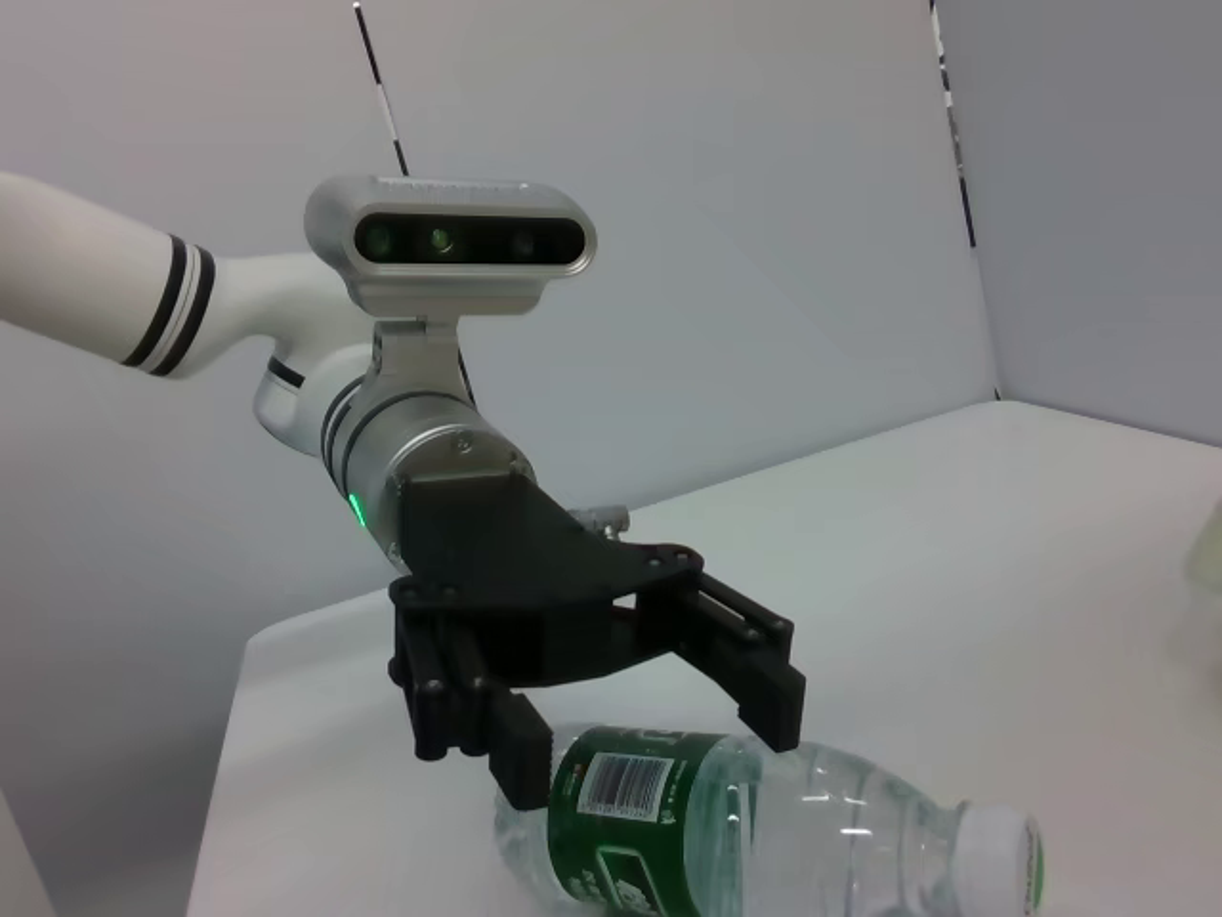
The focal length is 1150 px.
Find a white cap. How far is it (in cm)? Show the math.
Pixel: (999, 851)
Edges: (953, 860), (1041, 860)
Apparent size = 1041 − 953 = 88 px
True size ≈ 2.5 cm
Distance = focal length × true size / apparent size = 1150 × 2.5 / 88 = 32.7 cm
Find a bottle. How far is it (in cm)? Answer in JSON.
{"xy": [663, 822], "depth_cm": 36.3}
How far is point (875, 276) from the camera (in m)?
0.89
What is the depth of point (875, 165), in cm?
86.6
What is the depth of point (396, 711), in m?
0.62
